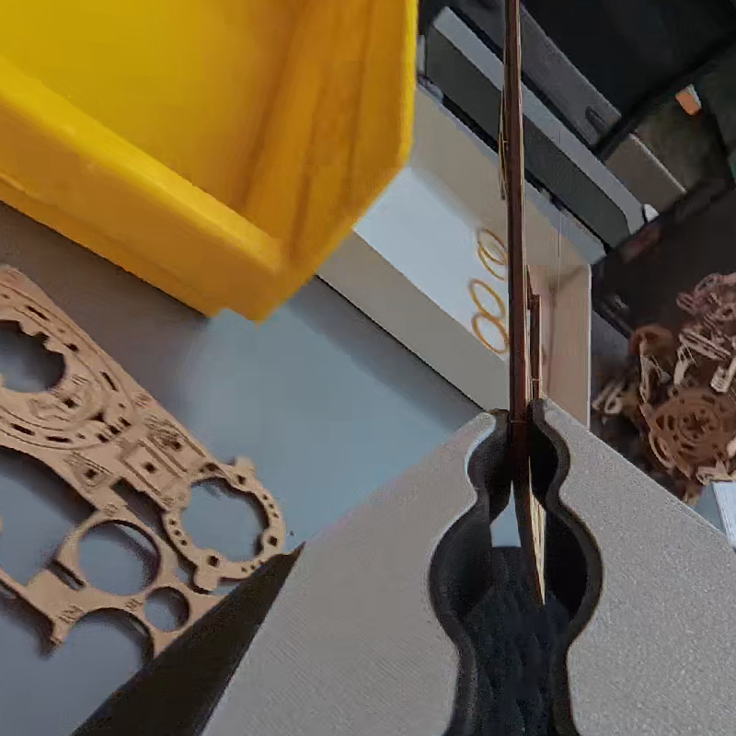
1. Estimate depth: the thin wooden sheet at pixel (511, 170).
160 millimetres
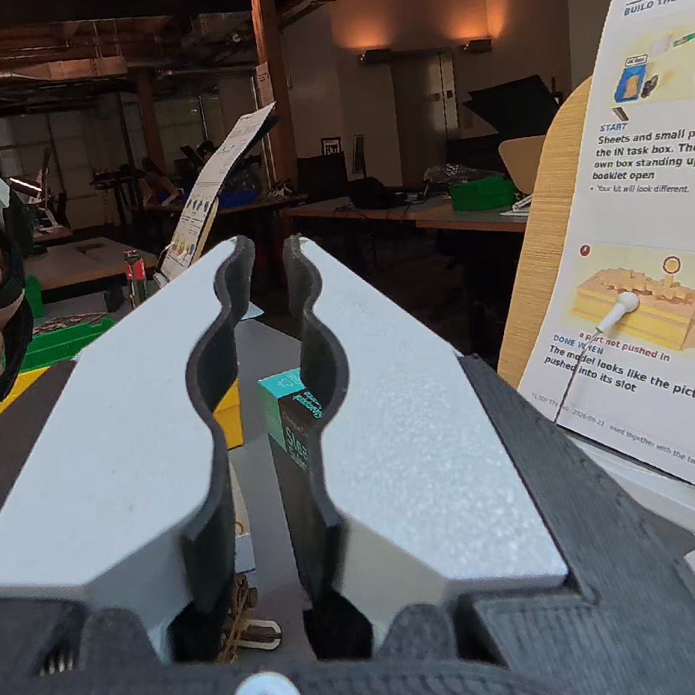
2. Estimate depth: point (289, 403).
383 millimetres
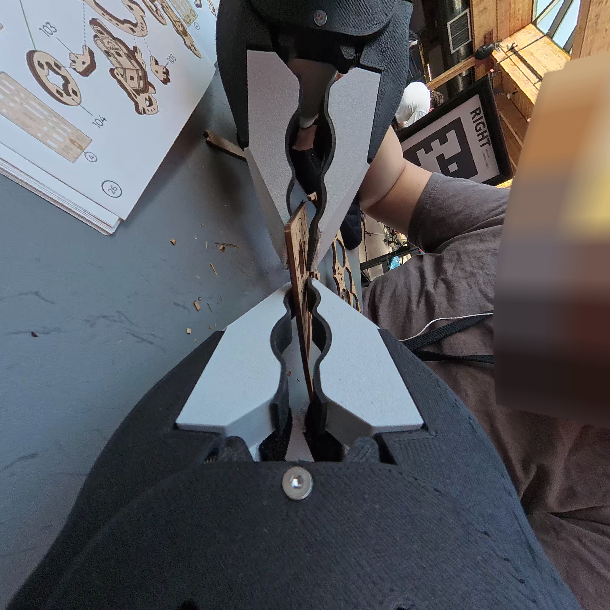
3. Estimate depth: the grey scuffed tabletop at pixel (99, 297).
90 millimetres
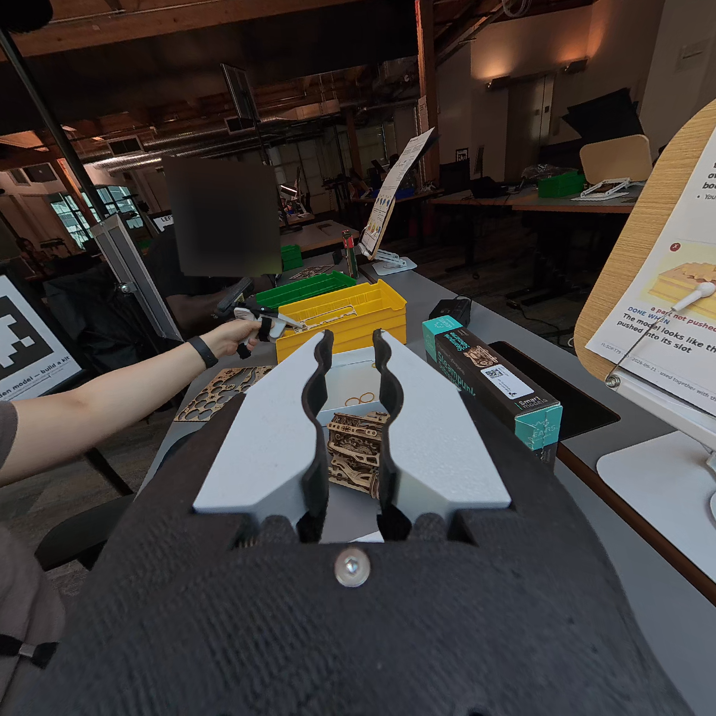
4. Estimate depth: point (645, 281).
262 millimetres
